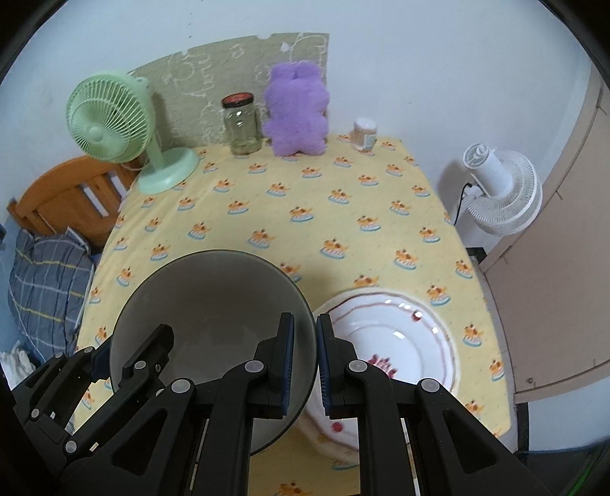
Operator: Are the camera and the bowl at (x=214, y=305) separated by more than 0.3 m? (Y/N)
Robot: N
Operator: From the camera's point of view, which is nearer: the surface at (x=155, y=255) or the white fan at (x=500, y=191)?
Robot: the surface at (x=155, y=255)
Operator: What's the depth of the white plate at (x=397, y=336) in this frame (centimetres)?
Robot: 25.7 cm
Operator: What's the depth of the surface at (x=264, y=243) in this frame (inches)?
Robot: 14.3 in
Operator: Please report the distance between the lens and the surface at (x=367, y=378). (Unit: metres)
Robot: 0.072 m
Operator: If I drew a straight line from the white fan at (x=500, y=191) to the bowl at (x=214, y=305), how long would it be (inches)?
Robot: 28.8 in
